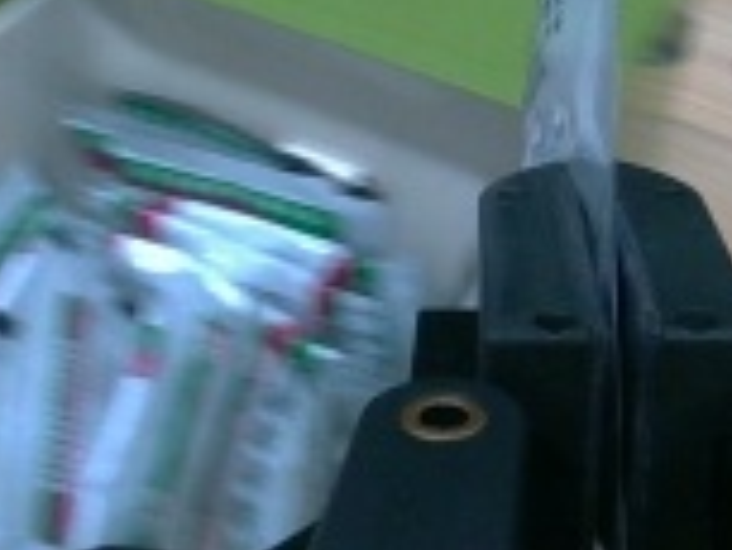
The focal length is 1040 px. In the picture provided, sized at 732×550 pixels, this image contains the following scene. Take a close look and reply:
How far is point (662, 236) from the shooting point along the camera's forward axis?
0.298ft

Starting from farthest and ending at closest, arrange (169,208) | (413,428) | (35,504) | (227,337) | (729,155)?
(729,155) > (169,208) > (227,337) > (35,504) > (413,428)

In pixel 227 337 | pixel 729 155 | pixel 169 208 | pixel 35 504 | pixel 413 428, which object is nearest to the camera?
pixel 413 428

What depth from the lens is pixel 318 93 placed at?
0.24 m

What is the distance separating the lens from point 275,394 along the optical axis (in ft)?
0.76

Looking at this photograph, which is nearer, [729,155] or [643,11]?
[643,11]

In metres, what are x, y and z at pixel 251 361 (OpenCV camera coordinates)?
(-0.024, 0.018, 0.231)

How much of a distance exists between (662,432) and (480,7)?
0.17 metres

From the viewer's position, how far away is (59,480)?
8.38 inches

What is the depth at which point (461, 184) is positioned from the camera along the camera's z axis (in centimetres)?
24.1

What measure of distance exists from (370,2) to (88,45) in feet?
0.25

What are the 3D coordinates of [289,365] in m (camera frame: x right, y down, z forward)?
(-0.016, 0.020, 0.235)

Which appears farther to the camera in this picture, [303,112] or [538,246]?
[303,112]

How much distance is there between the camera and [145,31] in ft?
0.84

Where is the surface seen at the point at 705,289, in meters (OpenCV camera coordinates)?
(0.028, 0.001, 0.082)

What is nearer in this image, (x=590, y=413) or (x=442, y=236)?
(x=590, y=413)

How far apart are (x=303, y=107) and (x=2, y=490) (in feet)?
0.34

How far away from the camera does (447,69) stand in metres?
0.21

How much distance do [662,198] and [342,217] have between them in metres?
0.15

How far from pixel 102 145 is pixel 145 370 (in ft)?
0.22

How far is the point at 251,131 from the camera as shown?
0.26m

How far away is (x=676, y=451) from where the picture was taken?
0.257 ft

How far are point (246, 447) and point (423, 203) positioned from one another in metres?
0.07
